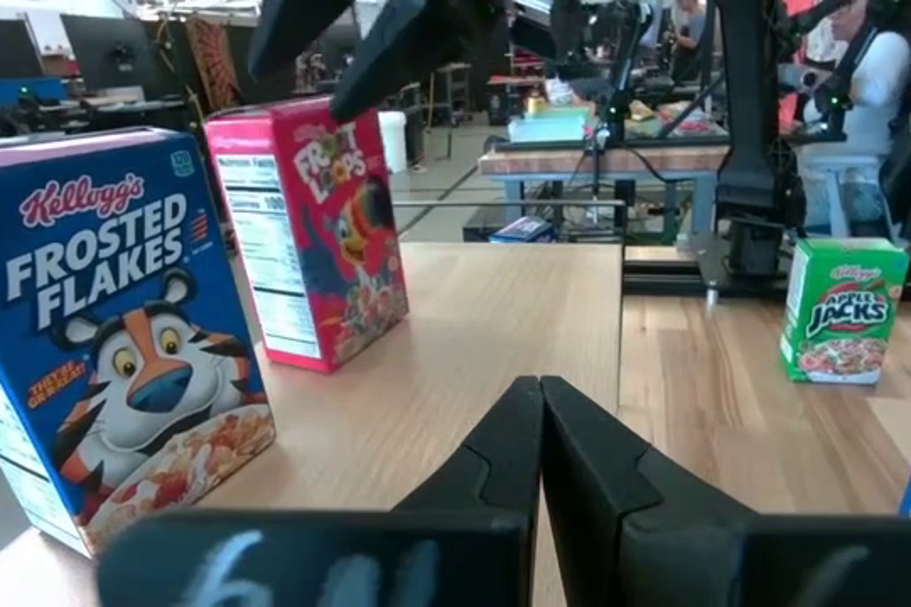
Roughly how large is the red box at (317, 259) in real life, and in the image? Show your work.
Actual size: about 12.6 cm
Opposite edges: (287, 101), (338, 366)
Size in pixels = sqrt((338 - 287)^2 + (366 - 101)^2) = 270 px
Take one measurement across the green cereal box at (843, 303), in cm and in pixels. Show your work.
Actual size: about 12.7 cm
Opposite edges: (833, 382), (853, 240)
Size in pixels = sqrt((853 - 833)^2 + (382 - 240)^2) = 143 px
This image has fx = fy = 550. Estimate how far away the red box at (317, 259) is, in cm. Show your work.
Depth = focal length * actual size / size in pixels = 550 * 12.6 / 270 = 25.7 cm
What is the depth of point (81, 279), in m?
0.151
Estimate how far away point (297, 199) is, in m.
0.242
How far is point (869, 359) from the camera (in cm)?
46.8
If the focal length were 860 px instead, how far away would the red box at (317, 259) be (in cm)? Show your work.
Depth = focal length * actual size / size in pixels = 860 * 12.6 / 270 = 40.1 cm
